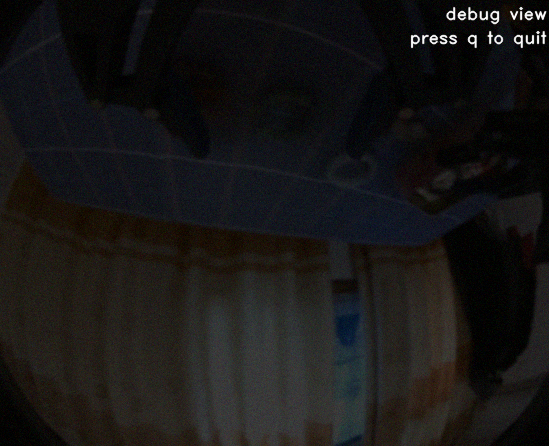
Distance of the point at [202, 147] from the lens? about 10 centimetres
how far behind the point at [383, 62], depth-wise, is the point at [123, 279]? about 39 centimetres
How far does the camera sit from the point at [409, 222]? about 45 centimetres
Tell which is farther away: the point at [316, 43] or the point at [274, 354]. the point at [274, 354]
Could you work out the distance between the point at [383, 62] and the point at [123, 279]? about 83 centimetres
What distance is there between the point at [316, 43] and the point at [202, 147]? about 14 centimetres
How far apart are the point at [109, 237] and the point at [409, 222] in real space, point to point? about 101 centimetres
